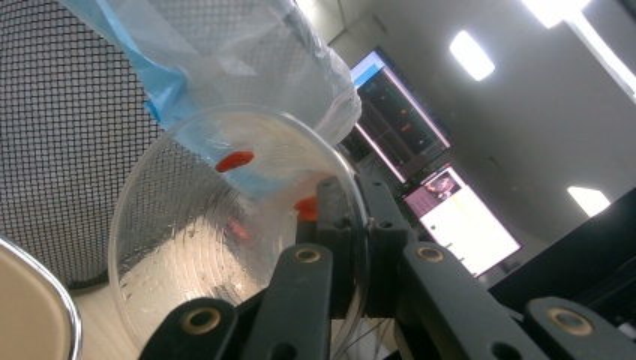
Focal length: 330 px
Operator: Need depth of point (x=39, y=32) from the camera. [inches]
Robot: 6.2 in
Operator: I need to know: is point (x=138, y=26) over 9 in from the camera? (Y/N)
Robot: N
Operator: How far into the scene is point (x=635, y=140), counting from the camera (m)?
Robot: 2.386 m
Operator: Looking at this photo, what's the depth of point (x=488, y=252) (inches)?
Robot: 66.6 in
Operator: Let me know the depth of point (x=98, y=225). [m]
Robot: 0.210 m
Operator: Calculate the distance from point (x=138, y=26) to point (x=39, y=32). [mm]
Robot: 72 mm
